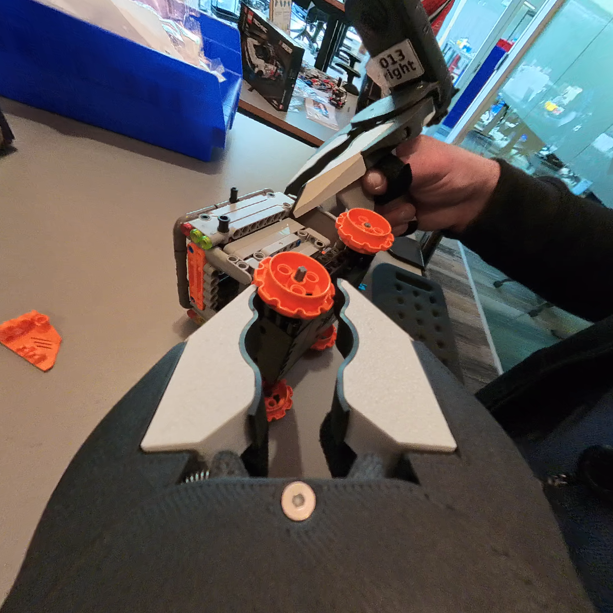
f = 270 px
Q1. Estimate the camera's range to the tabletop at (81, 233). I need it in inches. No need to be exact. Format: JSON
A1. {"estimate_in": 10}

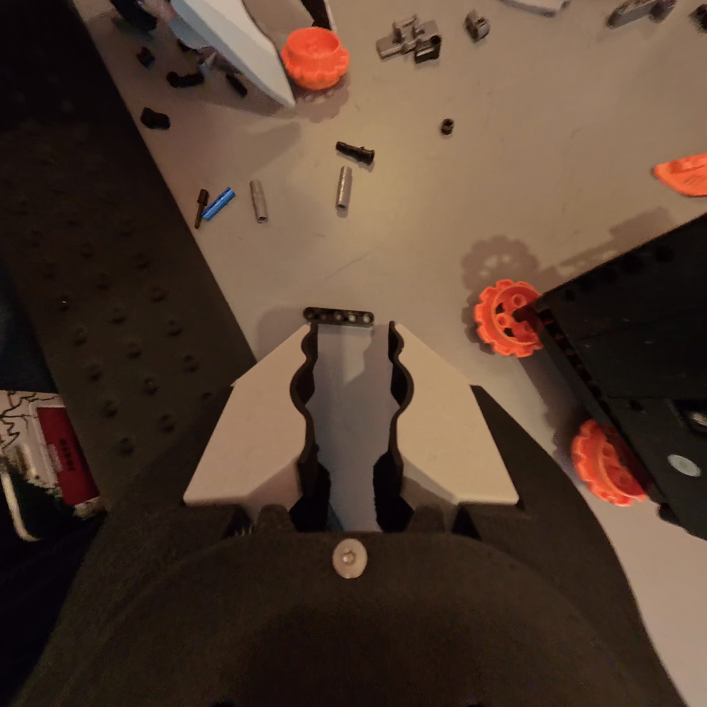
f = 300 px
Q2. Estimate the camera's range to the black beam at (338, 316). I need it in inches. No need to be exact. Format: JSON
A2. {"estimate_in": 6}

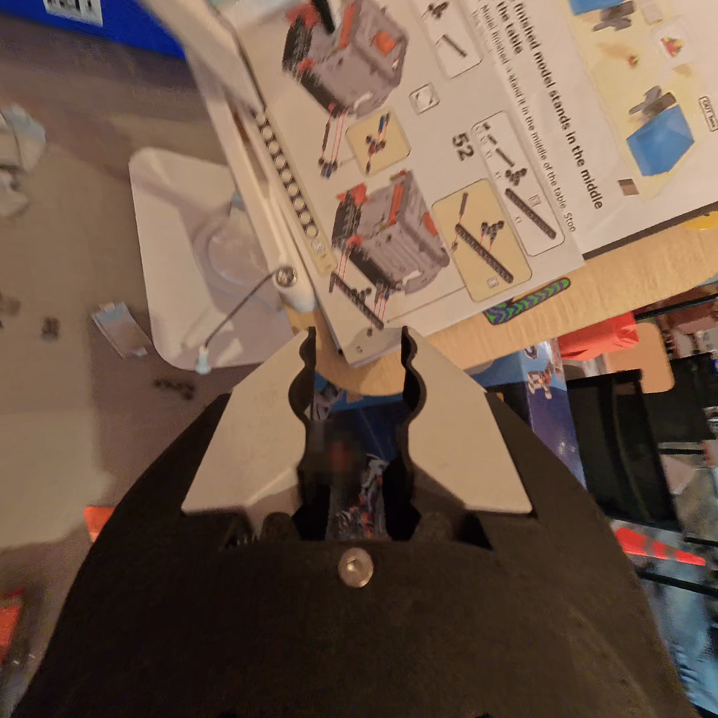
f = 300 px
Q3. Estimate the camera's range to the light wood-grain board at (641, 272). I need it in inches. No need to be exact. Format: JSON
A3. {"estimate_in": 6}

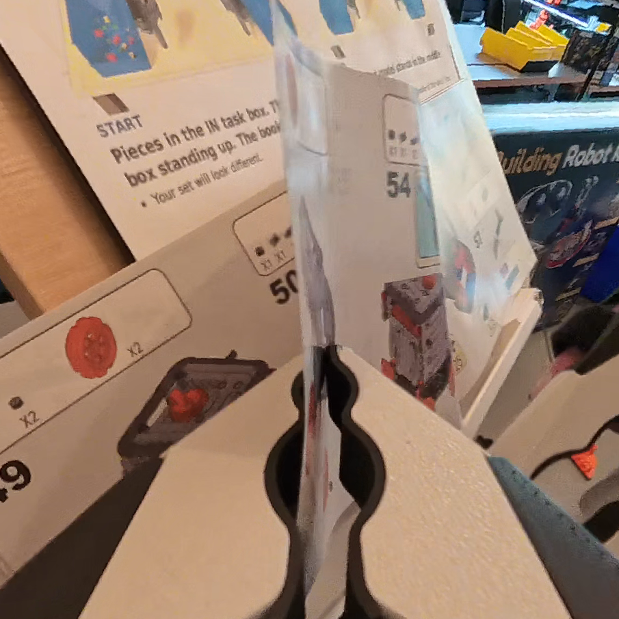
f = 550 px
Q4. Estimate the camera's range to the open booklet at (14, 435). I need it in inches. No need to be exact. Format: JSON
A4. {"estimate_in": 5}

